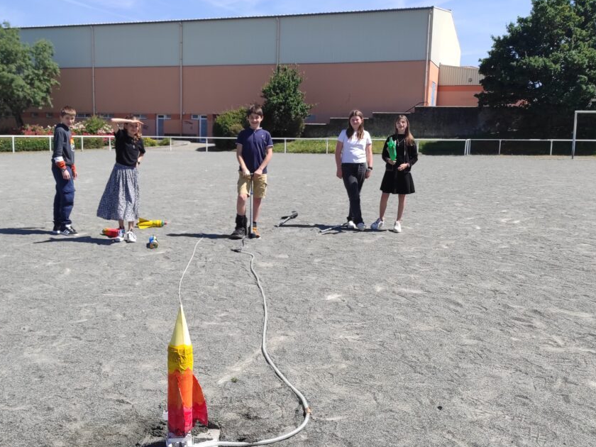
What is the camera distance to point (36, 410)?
3.29 m

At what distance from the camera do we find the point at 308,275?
641 centimetres

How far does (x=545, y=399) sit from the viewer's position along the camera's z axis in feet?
11.7

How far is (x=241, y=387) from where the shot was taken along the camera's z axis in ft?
12.0

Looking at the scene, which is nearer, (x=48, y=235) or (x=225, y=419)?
(x=225, y=419)

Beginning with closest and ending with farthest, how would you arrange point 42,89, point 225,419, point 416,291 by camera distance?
1. point 225,419
2. point 416,291
3. point 42,89

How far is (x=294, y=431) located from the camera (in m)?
3.15

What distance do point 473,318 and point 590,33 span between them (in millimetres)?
36573

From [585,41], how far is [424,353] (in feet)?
120

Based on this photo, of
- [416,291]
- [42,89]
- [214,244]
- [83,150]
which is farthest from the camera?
[42,89]

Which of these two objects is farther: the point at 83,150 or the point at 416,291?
the point at 83,150

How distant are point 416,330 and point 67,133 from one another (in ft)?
19.3

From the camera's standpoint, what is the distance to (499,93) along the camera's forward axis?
3748cm

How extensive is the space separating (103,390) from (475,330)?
9.19 ft

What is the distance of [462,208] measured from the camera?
11.5 meters

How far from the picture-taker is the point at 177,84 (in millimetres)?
50233

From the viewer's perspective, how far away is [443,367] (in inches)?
158

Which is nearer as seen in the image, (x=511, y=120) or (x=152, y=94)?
(x=511, y=120)

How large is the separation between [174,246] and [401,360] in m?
4.32

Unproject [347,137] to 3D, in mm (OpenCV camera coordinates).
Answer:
(766, -1344, 9417)

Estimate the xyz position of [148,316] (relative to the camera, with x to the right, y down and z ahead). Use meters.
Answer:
(-1.23, 0.76, 4.91)

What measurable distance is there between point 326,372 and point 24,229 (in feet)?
21.0

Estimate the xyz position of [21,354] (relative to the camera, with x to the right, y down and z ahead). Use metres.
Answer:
(-1.89, 0.89, 4.03)
